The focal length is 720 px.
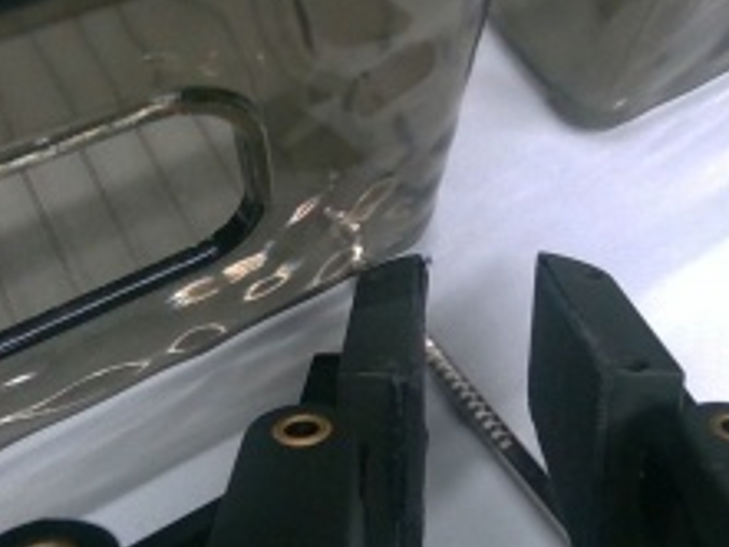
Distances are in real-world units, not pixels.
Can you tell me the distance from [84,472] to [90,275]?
3.2 cm

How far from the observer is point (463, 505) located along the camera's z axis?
0.364ft

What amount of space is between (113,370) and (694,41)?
0.112 metres

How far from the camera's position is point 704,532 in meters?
0.059

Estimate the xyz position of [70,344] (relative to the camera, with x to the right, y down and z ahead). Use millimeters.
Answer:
(-37, 9, 94)

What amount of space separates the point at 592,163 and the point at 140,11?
0.343 ft

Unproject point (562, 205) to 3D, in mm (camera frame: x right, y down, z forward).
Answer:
(38, -13, 134)

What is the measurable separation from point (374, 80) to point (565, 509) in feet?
0.179

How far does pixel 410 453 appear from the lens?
0.245 feet

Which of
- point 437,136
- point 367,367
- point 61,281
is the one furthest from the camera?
point 61,281

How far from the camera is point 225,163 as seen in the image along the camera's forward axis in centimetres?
13.3

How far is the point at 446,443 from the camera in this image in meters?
0.115

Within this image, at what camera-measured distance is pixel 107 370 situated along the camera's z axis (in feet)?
0.348

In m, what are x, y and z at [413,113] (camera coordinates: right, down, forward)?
(0.006, -0.020, 0.089)

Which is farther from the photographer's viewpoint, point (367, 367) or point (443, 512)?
point (443, 512)

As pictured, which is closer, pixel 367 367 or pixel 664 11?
pixel 367 367

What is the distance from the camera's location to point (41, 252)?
12.5cm

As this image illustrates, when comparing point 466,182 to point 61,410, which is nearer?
point 61,410

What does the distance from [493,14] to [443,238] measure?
0.166 feet

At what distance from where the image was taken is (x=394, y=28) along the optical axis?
72mm

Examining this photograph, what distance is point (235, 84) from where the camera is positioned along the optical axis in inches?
2.63

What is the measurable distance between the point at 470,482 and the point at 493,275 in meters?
0.037

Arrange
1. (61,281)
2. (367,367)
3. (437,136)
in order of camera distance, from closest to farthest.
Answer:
(367,367), (437,136), (61,281)
